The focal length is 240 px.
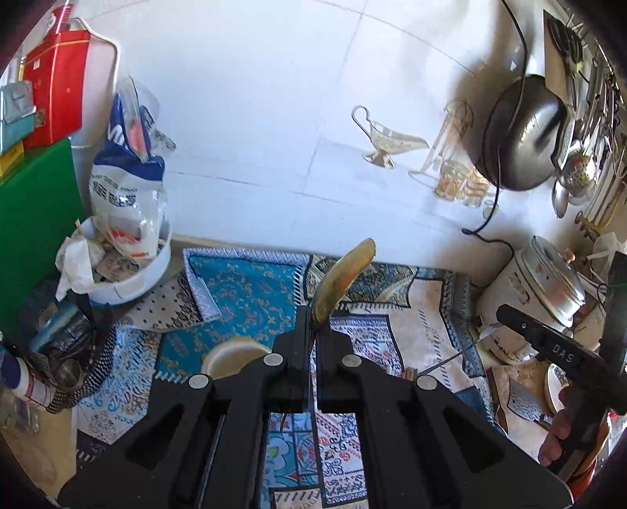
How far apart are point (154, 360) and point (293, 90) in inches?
16.54

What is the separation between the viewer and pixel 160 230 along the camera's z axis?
311 mm

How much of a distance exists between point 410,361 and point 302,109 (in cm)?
45.0

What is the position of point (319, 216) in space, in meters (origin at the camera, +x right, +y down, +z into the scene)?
(0.008, -0.060, 0.400)

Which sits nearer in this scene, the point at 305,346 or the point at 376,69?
the point at 305,346

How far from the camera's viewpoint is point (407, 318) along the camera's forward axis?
0.465 meters

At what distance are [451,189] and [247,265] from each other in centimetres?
40.0

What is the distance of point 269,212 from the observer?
15.31 inches

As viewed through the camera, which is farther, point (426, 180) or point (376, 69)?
point (426, 180)

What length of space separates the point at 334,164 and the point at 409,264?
0.916 ft

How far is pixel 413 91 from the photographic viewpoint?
26.3 centimetres

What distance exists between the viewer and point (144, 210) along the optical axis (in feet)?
0.797

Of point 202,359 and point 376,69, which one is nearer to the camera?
point 376,69

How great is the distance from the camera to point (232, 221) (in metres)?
0.395

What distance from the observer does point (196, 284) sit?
0.350 metres

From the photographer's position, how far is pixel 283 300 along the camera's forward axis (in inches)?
16.62

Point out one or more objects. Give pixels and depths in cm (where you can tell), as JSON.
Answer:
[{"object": "brass spoon", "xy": [345, 280], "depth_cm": 10.1}, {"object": "dark wok", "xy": [521, 133]}, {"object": "bag-filled tub", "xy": [129, 266], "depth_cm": 27.8}]

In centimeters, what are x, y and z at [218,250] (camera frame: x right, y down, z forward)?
(-17.0, -0.2, 40.4)
